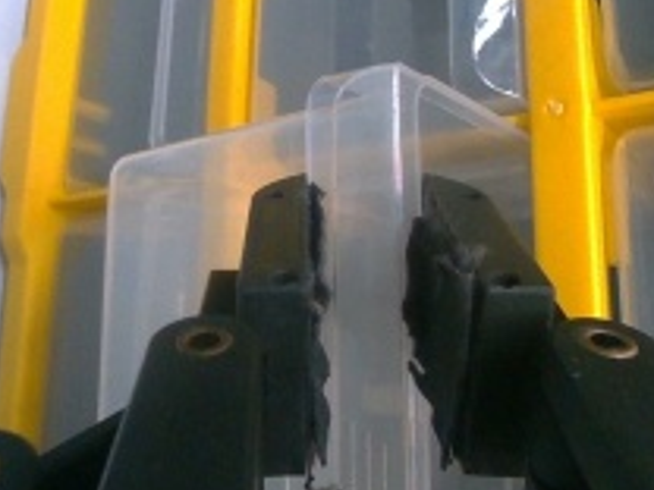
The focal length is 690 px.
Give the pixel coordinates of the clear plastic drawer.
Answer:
(372, 293)

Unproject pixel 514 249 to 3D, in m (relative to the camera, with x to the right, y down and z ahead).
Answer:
(0.022, 0.000, 0.084)

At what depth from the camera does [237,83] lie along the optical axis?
7.61 inches

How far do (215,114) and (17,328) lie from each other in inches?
4.36

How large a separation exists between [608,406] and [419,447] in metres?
0.036

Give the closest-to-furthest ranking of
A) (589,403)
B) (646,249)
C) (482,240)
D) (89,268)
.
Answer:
(589,403) → (482,240) → (646,249) → (89,268)

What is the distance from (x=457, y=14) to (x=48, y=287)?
173mm

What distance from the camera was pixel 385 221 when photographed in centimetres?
9.9

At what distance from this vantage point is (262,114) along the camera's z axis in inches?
7.51

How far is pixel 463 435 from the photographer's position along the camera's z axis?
84 millimetres

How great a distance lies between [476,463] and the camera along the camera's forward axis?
0.085 m

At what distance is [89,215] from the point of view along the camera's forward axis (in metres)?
0.239

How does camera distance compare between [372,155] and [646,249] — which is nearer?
[372,155]

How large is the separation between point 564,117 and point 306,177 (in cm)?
5.7

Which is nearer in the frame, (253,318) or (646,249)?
(253,318)

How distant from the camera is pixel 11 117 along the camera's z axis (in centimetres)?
25.2

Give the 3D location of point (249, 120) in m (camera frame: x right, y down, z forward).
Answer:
(-0.022, -0.035, 0.191)

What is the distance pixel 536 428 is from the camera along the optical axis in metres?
0.078
